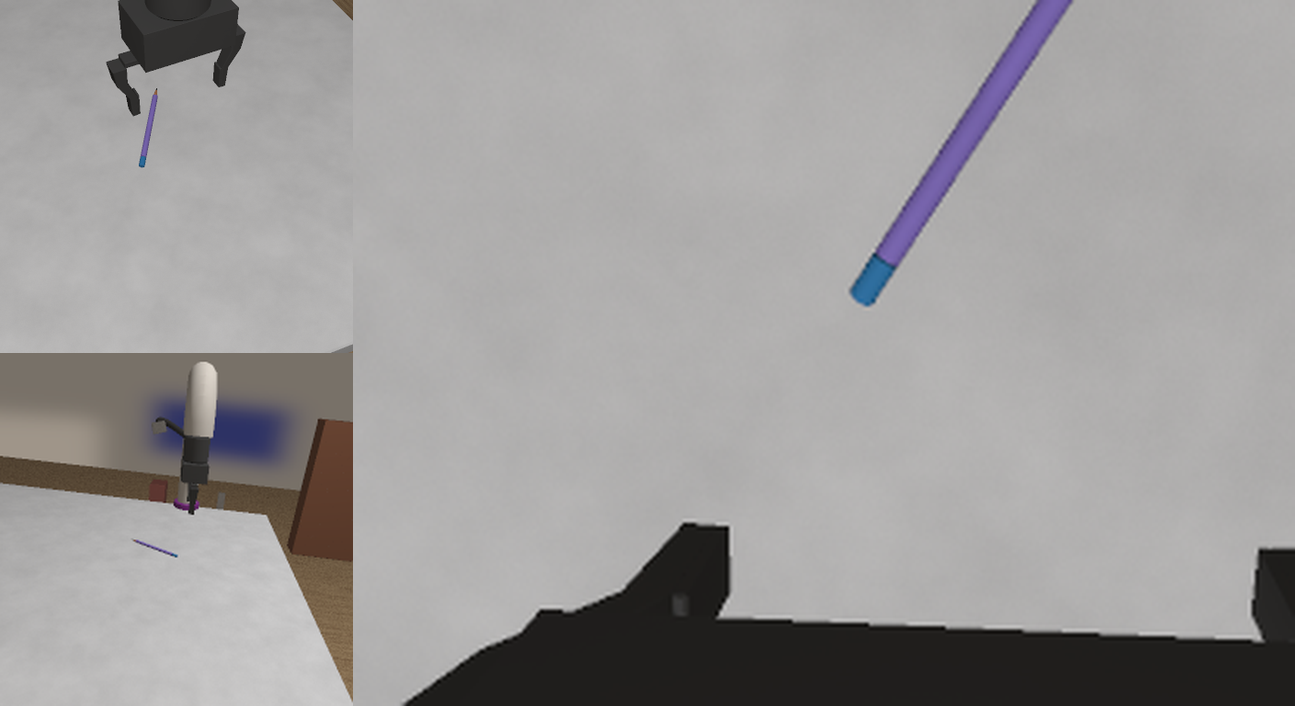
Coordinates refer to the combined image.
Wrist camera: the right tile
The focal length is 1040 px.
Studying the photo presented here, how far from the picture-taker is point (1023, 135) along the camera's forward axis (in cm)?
27.3

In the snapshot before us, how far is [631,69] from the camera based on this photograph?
28.8 cm

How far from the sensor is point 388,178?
30.9cm

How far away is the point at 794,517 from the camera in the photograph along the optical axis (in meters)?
0.314

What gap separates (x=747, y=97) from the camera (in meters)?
0.284

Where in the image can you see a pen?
(1007, 72)

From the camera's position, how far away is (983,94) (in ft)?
0.870

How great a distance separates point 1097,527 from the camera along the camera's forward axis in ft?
0.978

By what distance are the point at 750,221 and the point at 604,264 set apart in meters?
0.044

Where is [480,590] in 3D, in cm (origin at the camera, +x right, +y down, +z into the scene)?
(-10.5, 7.4, 34.0)

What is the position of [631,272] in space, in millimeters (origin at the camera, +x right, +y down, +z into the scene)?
(-53, -23, 303)

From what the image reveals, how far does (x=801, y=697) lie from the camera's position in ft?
0.309

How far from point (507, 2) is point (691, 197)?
0.068 m
